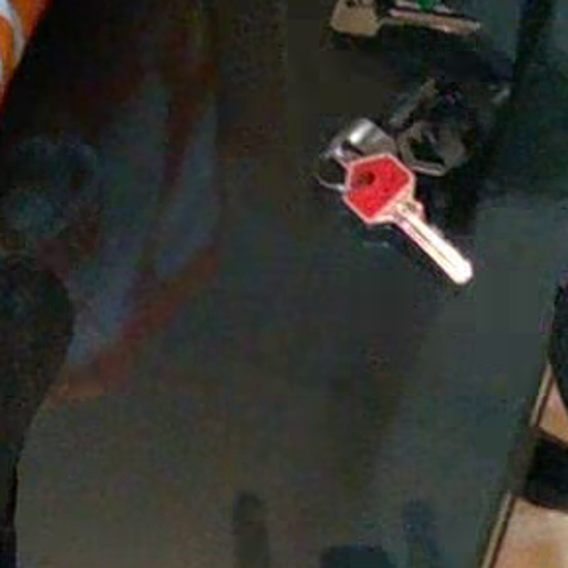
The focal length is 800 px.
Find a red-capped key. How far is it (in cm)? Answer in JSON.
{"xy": [378, 189], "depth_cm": 26.5}
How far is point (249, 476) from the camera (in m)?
0.247
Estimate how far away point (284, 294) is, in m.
0.266
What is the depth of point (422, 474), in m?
0.243
